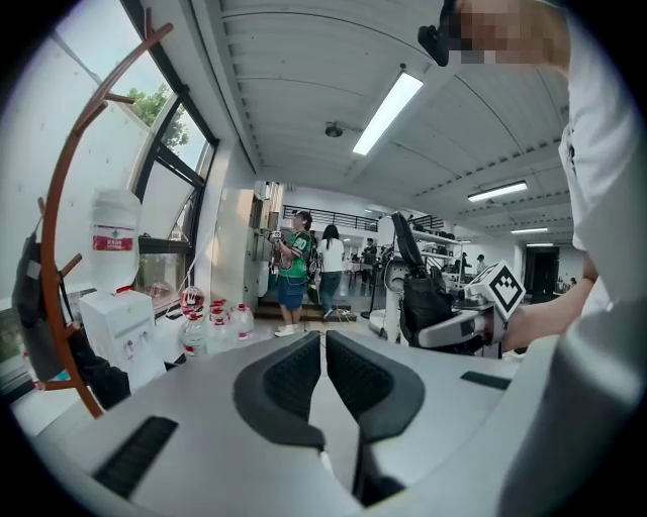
Depth order question: does pixel (x=272, y=175) come after pixel (x=196, y=189) going away from the camera?
A. No B. Yes
B

Estimate the camera's range to pixel (x=256, y=169).
A. 5.55 m B. 2.54 m
B

Which is nearer to the camera, would you say: pixel (x=246, y=279) or pixel (x=333, y=368)?
A. pixel (x=333, y=368) B. pixel (x=246, y=279)
A

Pixel (x=204, y=150) — depth?
A. 1.45 m B. 2.95 m C. 1.01 m D. 2.07 m
A

For this image, determine the depth of pixel (x=367, y=322).
A. 2.52 m B. 1.16 m C. 5.48 m D. 0.53 m
A

dist pixel (x=196, y=189) to pixel (x=246, y=279)?
A. 0.14 m B. 0.29 m C. 1.31 m D. 0.62 m
C

